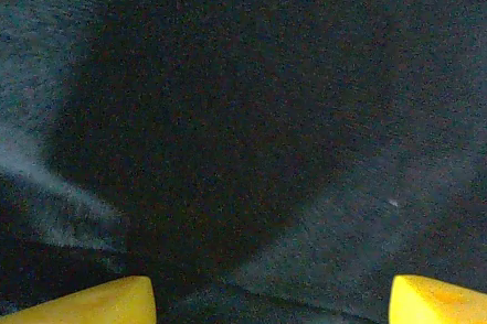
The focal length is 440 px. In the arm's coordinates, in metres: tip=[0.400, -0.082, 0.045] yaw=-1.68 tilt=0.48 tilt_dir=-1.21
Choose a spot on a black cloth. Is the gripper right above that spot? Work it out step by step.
Black cloth: pixel (251, 104)
Spot straight below the gripper: (245, 266)
Error right in the image ≈ 0.004 m
Error up in the image ≈ 0.040 m
Image right, in the arm's axes = (cos(yaw), sin(yaw)) = (cos(-1.68), sin(-1.68)) = (-0.109, -0.994)
Image up, in the arm's axes = (-sin(yaw), cos(yaw)) = (0.994, -0.109)
Move = error right × image right + error up × image up = 0.004 × (-0.109, -0.994) + 0.040 × (0.994, -0.109) = (0.039, -0.008) m
New position = tip + move = (0.400, -0.082) + (0.039, -0.008) = (0.439, -0.090) m
Length of the move = √(0.039² + (-0.008)²) = 0.040 m
Lined up (within 0.02 m)? 0.040 ≥ 0.02, so no
